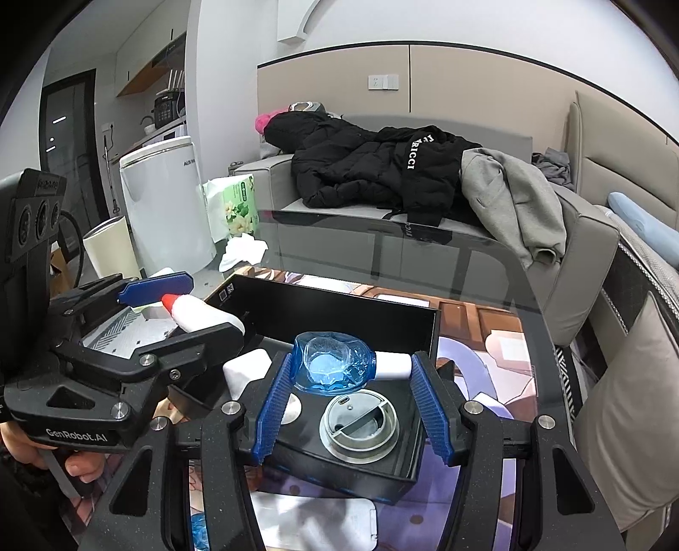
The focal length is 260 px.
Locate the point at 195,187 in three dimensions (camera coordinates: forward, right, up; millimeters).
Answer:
(336, -251, 171)

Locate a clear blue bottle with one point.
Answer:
(335, 363)

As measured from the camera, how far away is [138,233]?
11.60 inches

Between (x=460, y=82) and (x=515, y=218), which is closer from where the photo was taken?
(x=515, y=218)

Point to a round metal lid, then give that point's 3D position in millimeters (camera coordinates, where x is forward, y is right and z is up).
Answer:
(361,424), at (162, 7, -89)

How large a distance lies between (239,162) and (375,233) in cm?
138.6

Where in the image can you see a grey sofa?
(586, 237)

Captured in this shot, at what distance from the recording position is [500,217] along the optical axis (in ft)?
2.121

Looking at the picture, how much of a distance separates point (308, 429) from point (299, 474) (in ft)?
0.144

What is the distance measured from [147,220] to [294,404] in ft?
1.124

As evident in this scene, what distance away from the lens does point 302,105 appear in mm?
1171

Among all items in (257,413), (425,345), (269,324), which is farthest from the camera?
(269,324)

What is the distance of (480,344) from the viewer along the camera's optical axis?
0.241 metres

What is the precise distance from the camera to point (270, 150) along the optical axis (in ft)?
3.809

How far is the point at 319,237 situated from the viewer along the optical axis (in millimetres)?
471

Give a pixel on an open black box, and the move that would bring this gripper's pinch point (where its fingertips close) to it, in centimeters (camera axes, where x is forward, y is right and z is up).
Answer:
(340, 314), offset (7.2, -1.0, 2.1)

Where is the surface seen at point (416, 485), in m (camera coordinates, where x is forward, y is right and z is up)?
(0.137, 0.044, -0.128)

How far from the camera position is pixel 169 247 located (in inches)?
12.98

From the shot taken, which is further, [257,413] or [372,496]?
[372,496]

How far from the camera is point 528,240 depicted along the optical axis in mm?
617

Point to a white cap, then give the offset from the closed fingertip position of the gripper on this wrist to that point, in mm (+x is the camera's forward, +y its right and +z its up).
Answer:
[393,367], offset (-14, 18, 3)

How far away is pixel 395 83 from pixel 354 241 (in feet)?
4.011
